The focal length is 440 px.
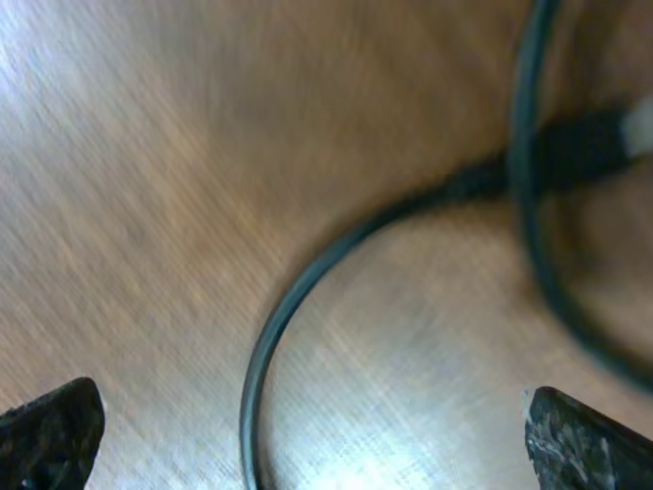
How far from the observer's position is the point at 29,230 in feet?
0.418

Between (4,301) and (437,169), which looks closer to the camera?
(437,169)

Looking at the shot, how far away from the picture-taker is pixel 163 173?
4.69 inches

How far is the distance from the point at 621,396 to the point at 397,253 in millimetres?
70

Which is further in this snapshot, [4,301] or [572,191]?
[4,301]

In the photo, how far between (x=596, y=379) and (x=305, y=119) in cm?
10.2

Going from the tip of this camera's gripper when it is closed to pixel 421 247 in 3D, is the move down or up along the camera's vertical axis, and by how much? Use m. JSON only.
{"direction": "up", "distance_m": 0.034}

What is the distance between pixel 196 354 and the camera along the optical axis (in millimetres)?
129

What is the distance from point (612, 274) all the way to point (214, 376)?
11.1 cm

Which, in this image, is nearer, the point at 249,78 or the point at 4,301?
the point at 249,78

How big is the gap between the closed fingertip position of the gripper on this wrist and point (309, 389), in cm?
3.4

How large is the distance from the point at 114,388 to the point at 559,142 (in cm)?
14.3

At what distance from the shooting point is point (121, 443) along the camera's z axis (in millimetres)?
139

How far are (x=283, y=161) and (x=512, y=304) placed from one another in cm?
7.0

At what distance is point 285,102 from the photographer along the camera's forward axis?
11.2 centimetres

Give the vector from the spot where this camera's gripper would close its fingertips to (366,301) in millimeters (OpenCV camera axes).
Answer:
(13, -19, 25)

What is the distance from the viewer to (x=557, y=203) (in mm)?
109

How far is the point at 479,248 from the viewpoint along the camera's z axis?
0.113 meters

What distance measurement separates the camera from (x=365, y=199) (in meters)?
0.114

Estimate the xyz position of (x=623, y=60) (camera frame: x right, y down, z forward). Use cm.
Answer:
(6.8, -4.2, 10.1)

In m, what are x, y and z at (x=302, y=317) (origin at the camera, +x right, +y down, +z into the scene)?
(-0.007, 0.020, 0.123)

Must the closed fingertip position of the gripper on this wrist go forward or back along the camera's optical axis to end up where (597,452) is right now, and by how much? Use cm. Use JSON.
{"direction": "back", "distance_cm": 2.2}

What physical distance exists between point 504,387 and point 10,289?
14.8 cm

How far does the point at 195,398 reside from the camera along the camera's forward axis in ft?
0.435

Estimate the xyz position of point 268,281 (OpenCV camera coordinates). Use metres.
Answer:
(-0.016, 0.010, 0.122)
